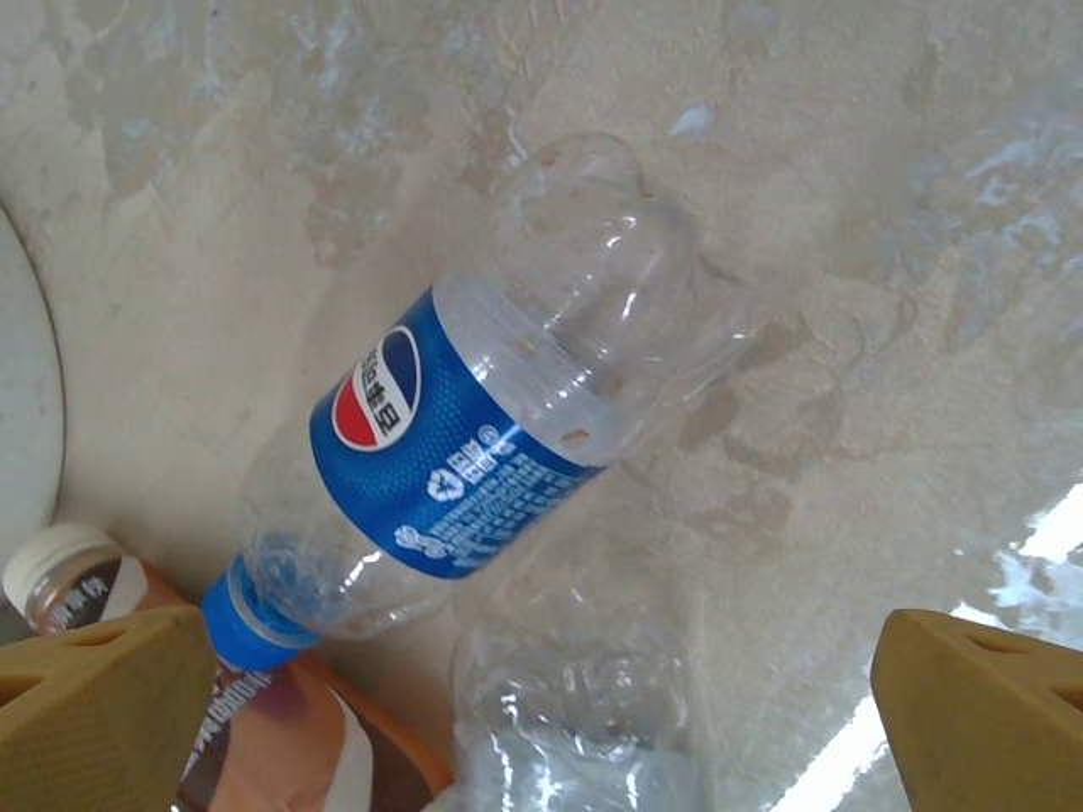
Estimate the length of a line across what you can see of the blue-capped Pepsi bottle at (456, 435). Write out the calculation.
Actual span ~ 4.9 cm
Edges: (378, 344), (530, 523)
Span in the image = sqrt((530 - 378)**2 + (523 - 344)**2) = 235 px
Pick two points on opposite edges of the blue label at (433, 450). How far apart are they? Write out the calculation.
Actual span ~ 4.9 cm
Edges: (355, 368), (515, 536)
Span in the image = sqrt((515 - 355)**2 + (536 - 368)**2) = 232 px
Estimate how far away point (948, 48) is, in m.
0.144
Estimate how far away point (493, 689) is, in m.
0.186
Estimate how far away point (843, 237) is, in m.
0.155
